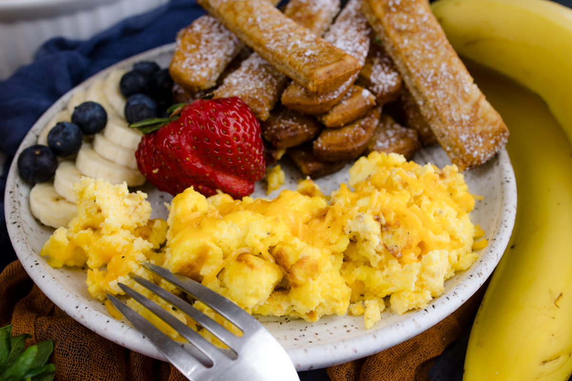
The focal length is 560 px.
Does the blueberry @ x=37, y=164 measure less than 30 mm from side to side? True or false?

true

Does the strawberry @ x=205, y=149 measure less than 20 mm from side to side? True or false?

false

What would a ruler say the breakfast food @ x=288, y=241 is, lengthwise (millimeters)?

152

